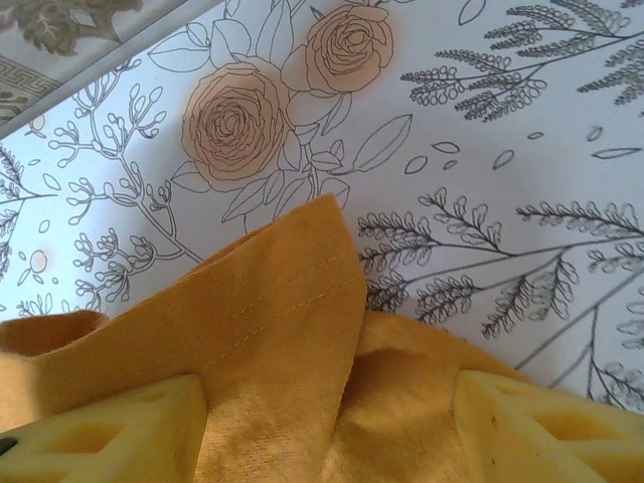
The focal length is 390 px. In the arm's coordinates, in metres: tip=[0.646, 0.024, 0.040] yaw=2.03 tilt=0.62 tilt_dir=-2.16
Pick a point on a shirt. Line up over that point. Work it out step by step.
Shirt: pixel (272, 332)
Where the gripper would land: (335, 386)
Error right in the picture: about -0.013 m
Error up in the picture: about 0.013 m
Picture right, in the arm's axes = (cos(yaw), sin(yaw)) = (cos(2.03), sin(2.03)) = (-0.443, 0.896)
Picture up, in the arm's axes = (-sin(yaw), cos(yaw)) = (-0.896, -0.443)
Move = error right * picture right + error up * picture up = -0.013 * (-0.443, 0.896) + 0.013 * (-0.896, -0.443) = (-0.006, -0.017) m
New position = tip + move = (0.646, 0.024) + (-0.006, -0.017) = (0.640, 0.007) m
Distance to move = sqrt((-0.006)^2 + (-0.017)^2) = 0.018 m
Lined up already (within 0.02 m)? 0.018 < 0.02, so yes
